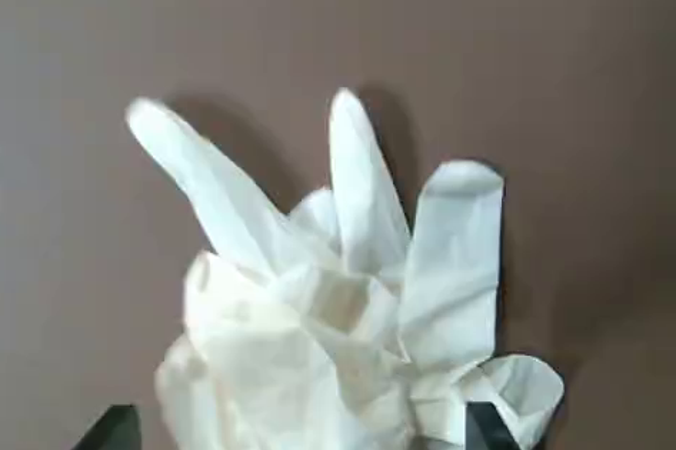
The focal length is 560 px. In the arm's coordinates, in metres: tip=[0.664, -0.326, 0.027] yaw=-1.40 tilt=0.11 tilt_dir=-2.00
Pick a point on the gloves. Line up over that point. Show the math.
Gloves: at (322, 355)
Spot straight below the gripper: (307, 409)
Gap right in the picture ≈ 0.004 m
Gap up in the picture ≈ 0.016 m
Picture right, in the arm's axes = (cos(yaw), sin(yaw)) = (cos(-1.40), sin(-1.40)) = (0.170, -0.985)
Picture up, in the arm's axes = (-sin(yaw), cos(yaw)) = (0.985, 0.170)
Move = gap right * picture right + gap up * picture up = 0.004 * (0.170, -0.985) + 0.016 * (0.985, 0.170) = (0.016, -0.001) m
Goal = tip + move = (0.664, -0.326) + (0.016, -0.001) = (0.680, -0.327) m
Distance to move = sqrt(0.016^2 + (-0.001)^2) = 0.016 m
Already lined up (within 0.02 m)? 0.016 < 0.02, so yes
